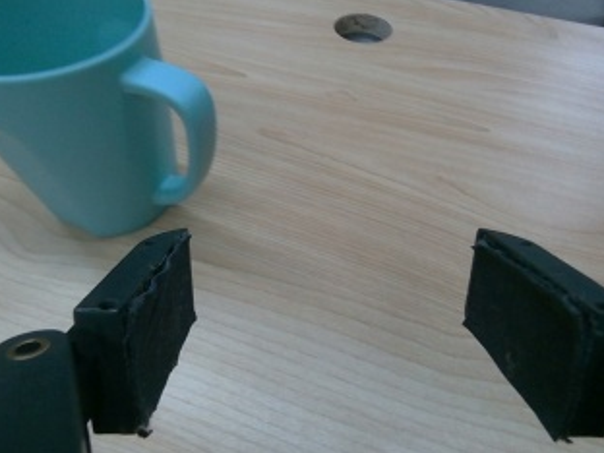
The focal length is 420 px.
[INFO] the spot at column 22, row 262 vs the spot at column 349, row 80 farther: The spot at column 349, row 80.
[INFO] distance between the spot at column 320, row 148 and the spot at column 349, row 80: 0.077 metres.
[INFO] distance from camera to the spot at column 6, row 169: 0.247 metres.
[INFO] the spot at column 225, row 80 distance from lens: 0.307 metres.
